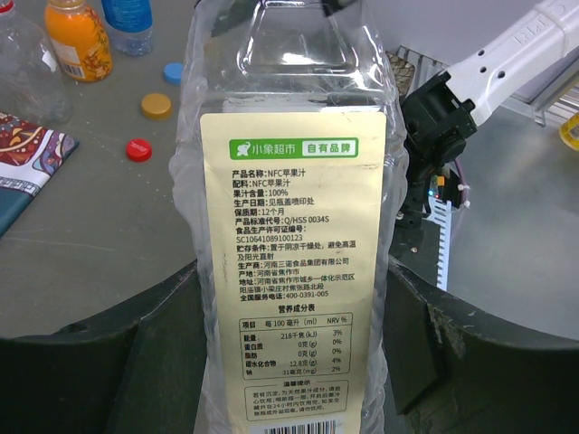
Could you work out the distance between the blue cap at (174,70) and the red cap at (139,151), in centimeters?
16.0 cm
2 cm wide hole, the red cap at (139,151) pass or not
Reply YES or NO.
NO
Which sits further from the lens, the red cap at (139,151) or the blue cap at (174,70)?
the blue cap
